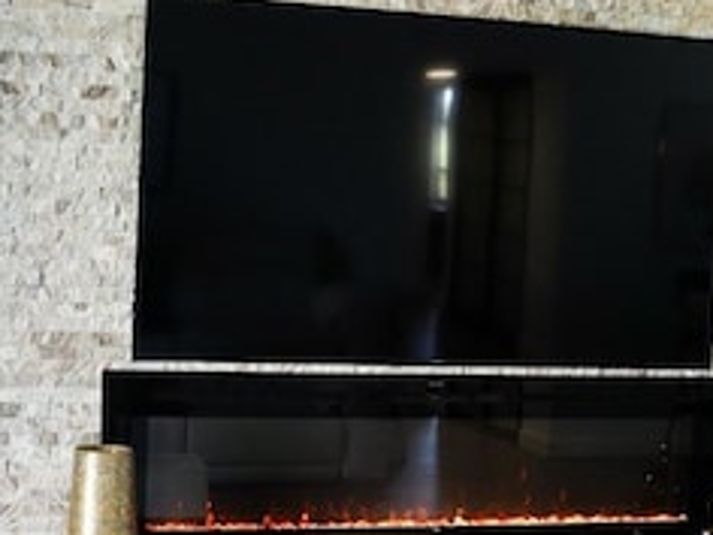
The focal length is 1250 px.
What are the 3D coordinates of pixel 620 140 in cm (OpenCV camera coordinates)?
(81, -39, 382)

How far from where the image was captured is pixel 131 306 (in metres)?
3.52

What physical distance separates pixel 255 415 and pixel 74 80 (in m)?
1.07

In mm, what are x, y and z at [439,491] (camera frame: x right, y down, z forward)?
(247, 666, 3690)

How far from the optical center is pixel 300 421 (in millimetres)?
3571

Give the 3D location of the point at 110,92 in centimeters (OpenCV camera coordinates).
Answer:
(-69, -49, 351)

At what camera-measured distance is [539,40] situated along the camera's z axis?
375 centimetres

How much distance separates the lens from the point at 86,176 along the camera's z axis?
3.50m

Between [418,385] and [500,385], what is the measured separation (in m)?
0.25

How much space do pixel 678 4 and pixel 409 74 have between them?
92 cm

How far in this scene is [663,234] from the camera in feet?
12.7

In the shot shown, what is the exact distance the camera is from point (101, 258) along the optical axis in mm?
3510

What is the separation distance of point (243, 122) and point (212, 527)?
1.15 metres

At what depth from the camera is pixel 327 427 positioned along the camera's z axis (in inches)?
142

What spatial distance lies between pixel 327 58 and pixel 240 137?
343 mm

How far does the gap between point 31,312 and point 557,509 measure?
1672mm

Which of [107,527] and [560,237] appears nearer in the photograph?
[107,527]

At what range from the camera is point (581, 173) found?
3794mm

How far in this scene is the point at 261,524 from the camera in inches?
140
